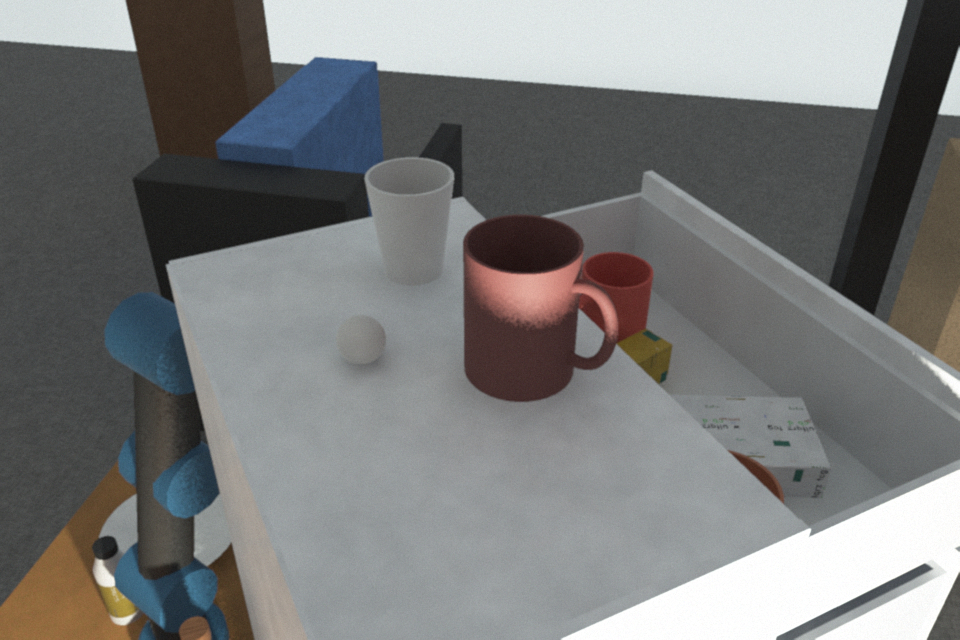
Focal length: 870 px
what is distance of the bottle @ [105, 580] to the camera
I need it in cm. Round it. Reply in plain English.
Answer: Along the camera's viewing axis, the bottle @ [105, 580] is 114 centimeters out.
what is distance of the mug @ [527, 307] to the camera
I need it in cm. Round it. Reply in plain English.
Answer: Along the camera's viewing axis, the mug @ [527, 307] is 62 centimeters out.
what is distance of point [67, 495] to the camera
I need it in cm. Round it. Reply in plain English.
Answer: Along the camera's viewing axis, point [67, 495] is 252 centimeters out.
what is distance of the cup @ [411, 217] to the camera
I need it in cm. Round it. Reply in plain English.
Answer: Along the camera's viewing axis, the cup @ [411, 217] is 75 centimeters out.
